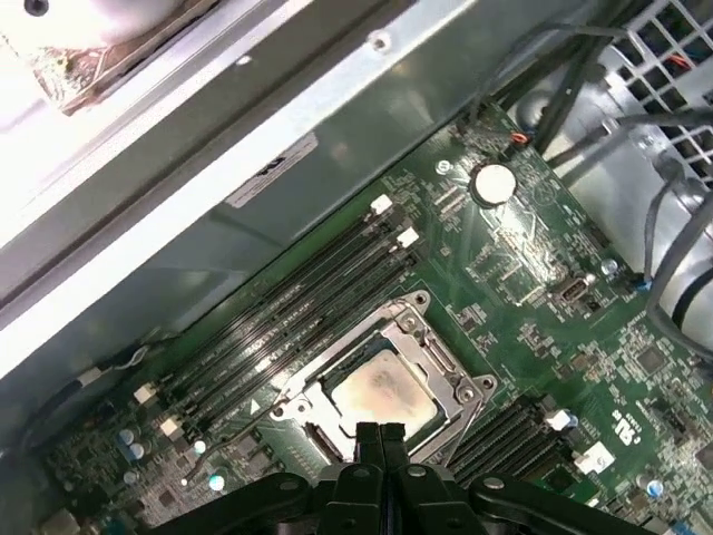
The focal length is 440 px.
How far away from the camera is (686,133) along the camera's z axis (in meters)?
0.22

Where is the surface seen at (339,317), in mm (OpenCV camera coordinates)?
(-7, 23, 227)

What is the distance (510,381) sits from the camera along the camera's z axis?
228 millimetres

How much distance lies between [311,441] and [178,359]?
0.264 ft

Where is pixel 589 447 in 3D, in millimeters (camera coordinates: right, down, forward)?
(123, 91, 227)

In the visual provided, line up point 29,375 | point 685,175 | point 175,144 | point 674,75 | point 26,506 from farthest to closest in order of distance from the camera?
point 685,175 > point 674,75 > point 26,506 > point 29,375 > point 175,144

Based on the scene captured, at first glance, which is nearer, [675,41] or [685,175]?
[675,41]

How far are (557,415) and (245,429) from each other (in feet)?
0.51

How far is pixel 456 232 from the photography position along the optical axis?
9.04 inches

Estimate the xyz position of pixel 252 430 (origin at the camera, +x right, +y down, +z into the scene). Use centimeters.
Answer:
(-5.2, 8.2, 22.8)

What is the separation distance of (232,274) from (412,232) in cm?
8.7

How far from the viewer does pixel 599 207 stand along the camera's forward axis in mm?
243

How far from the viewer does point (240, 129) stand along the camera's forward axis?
3.21 inches

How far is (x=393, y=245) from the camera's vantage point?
0.22 meters

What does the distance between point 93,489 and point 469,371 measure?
0.666ft

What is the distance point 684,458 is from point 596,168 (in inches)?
6.27

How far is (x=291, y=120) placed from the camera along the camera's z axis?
0.08m

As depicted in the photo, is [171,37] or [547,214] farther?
[171,37]

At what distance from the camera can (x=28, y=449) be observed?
0.19 meters

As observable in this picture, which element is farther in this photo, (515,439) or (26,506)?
(515,439)

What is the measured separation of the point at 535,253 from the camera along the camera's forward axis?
229 millimetres

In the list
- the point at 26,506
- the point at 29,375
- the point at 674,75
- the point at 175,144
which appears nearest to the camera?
the point at 175,144

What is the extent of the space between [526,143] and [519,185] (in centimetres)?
2.5
